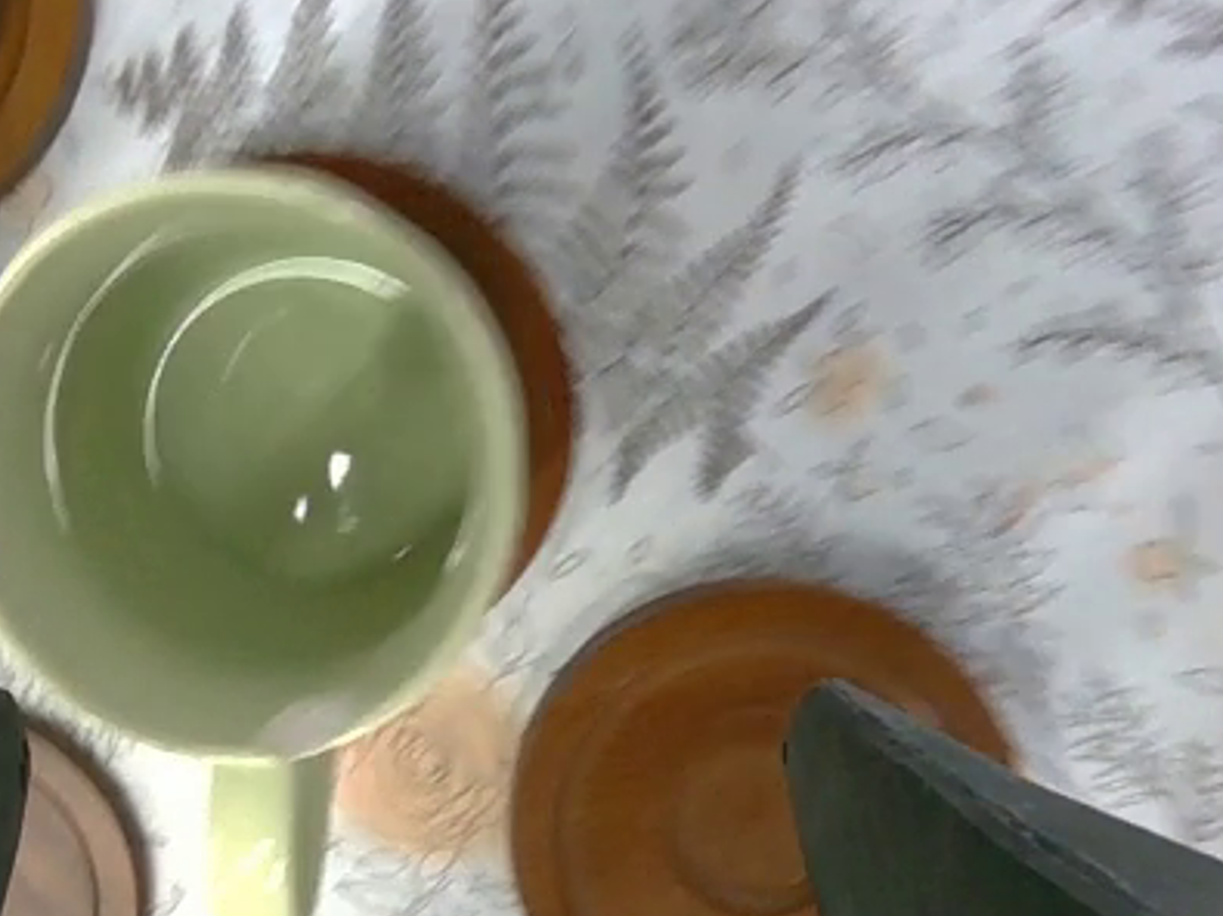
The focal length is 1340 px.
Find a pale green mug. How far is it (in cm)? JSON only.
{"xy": [230, 397], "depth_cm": 28.3}
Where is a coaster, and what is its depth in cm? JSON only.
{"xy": [667, 898], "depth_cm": 29.4}
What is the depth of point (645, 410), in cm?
28.5
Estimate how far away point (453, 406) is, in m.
0.28
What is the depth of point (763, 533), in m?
0.29
